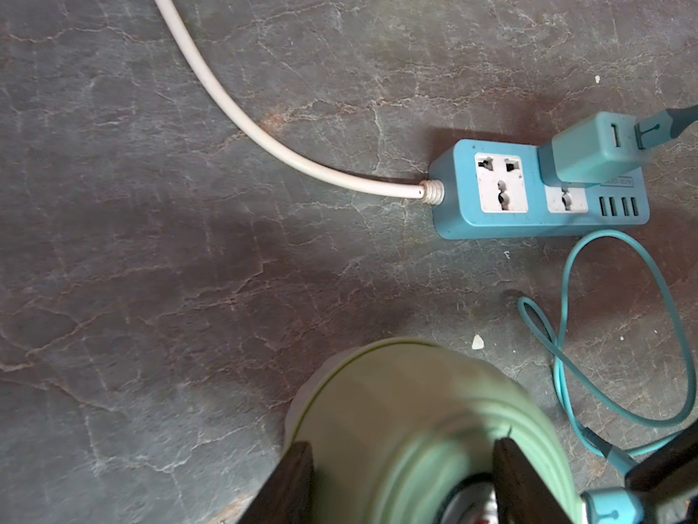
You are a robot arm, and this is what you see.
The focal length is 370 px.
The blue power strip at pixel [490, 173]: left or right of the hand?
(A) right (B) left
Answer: A
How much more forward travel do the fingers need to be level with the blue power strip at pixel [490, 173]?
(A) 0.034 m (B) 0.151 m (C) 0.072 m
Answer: B
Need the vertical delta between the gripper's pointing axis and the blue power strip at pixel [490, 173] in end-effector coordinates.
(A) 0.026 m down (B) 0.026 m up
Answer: B
